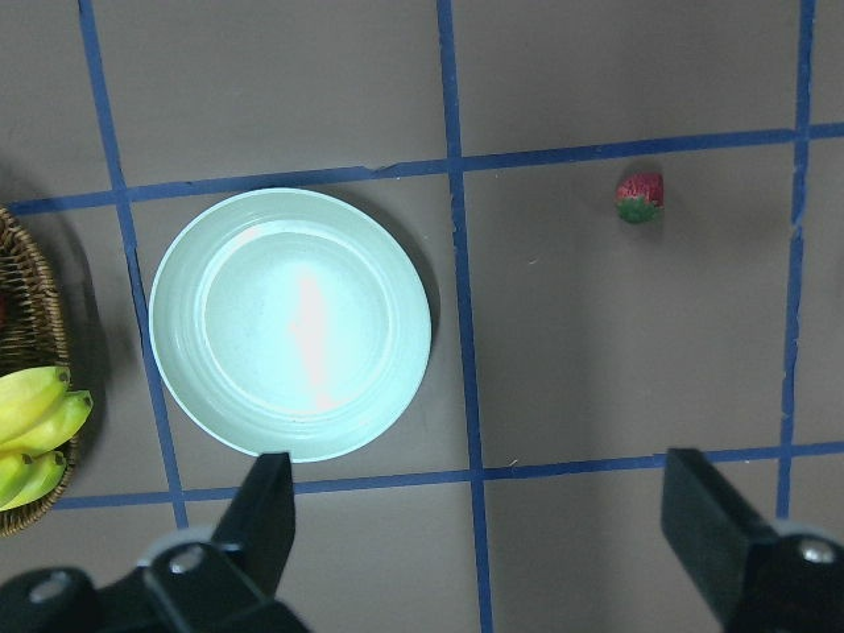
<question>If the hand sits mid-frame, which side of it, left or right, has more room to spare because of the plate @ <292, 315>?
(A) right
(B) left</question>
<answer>(A) right</answer>
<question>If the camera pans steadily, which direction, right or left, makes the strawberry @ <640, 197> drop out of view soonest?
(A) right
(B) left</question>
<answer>(B) left</answer>
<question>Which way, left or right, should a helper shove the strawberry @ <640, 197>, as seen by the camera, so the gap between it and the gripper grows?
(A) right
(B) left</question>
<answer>(A) right</answer>
